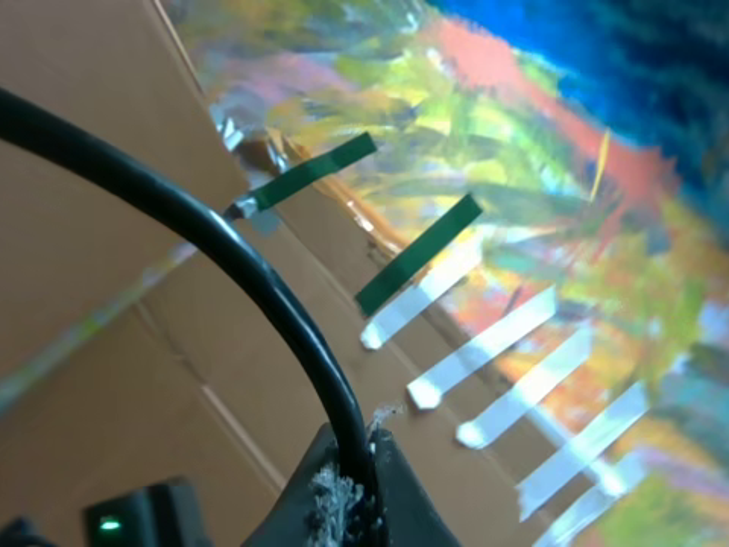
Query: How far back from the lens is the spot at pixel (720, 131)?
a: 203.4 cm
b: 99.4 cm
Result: b: 99.4 cm
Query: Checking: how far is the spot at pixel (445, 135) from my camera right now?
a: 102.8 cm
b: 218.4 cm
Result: a: 102.8 cm
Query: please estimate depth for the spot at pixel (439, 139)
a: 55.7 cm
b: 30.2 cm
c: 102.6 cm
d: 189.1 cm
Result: c: 102.6 cm
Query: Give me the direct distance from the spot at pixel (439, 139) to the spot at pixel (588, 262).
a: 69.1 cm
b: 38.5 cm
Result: b: 38.5 cm
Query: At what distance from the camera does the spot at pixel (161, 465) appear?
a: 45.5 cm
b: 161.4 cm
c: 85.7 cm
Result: c: 85.7 cm
